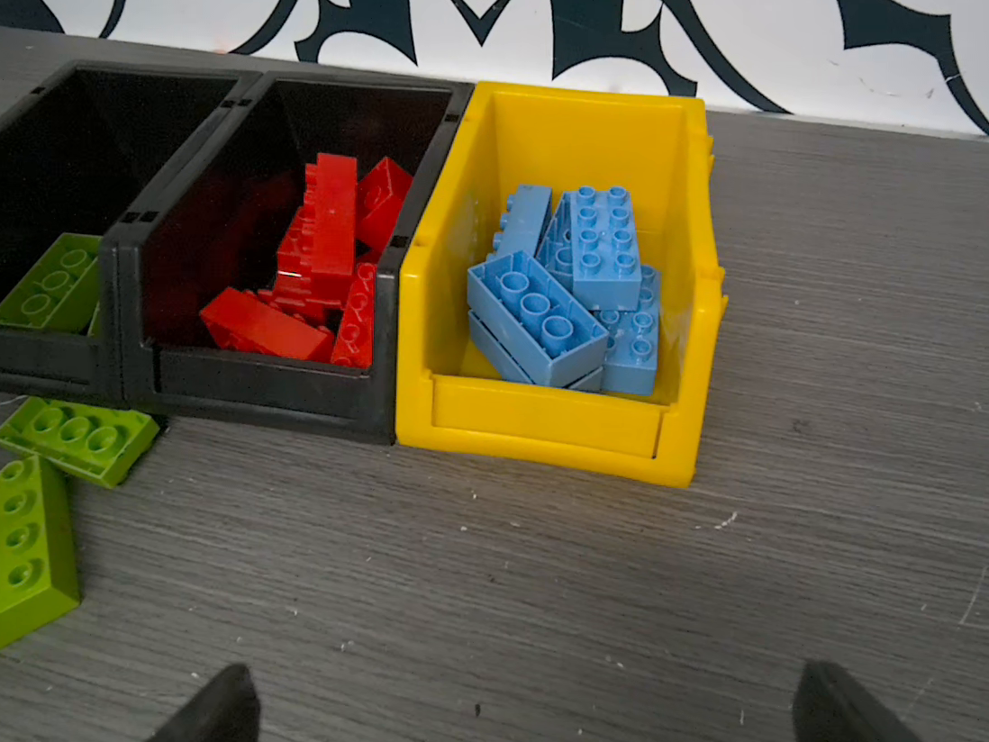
**What's the yellow container at (537, 133)'s width?**
Roughly 12.0 cm.

**What's the physical length of the blue brick at (530, 313)?**
Roughly 6.8 cm.

**Which is more close to camera, the red lego at (249, 329) or the black bin at (111, 126)?**
The red lego.

**Which is at a greater distance from the camera, the yellow container at (537, 133) or the blue brick at (530, 313)?**
The yellow container.

**Confirm or deny: the blue brick at (530, 313) is wider than 2 cm.**
Yes.

